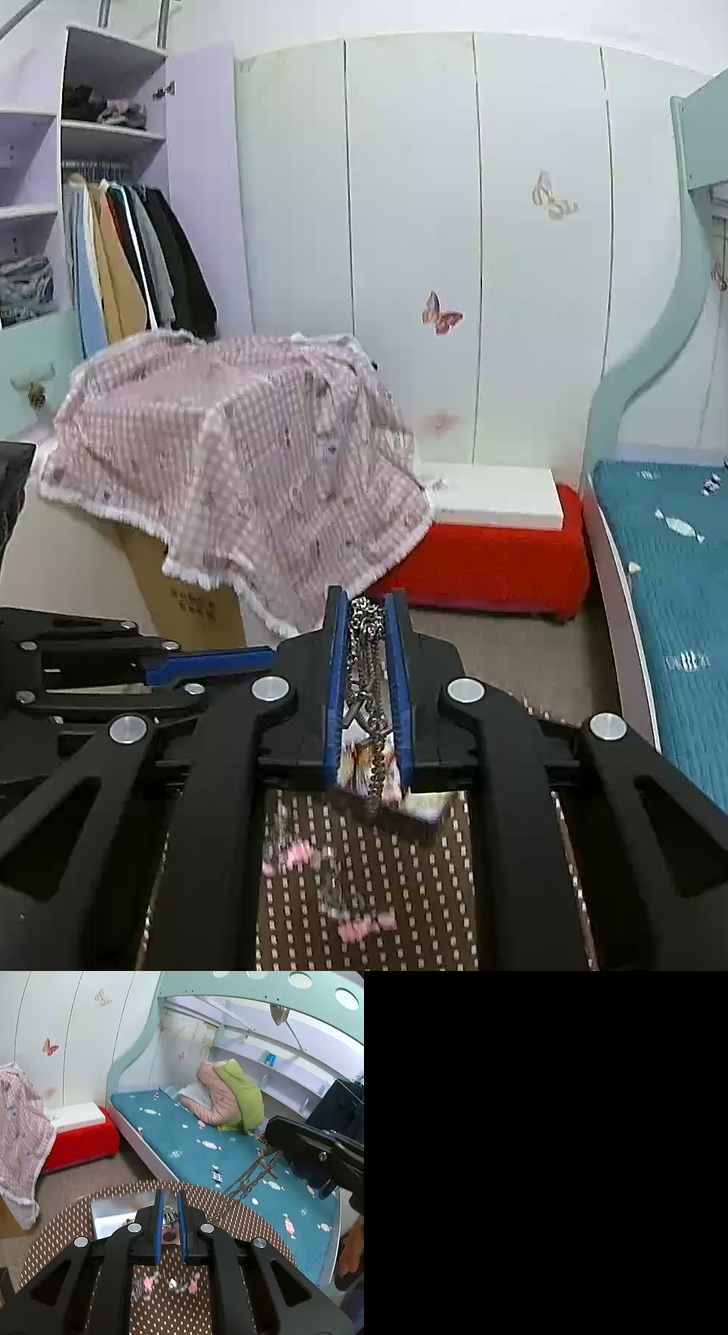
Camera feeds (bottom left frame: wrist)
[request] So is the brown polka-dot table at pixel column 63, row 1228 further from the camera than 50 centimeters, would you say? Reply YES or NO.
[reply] NO
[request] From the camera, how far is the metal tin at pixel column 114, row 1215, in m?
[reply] Roughly 0.288 meters from the viewpoint.
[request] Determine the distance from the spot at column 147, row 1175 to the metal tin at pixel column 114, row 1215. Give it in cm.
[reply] 107.9 centimeters or so.
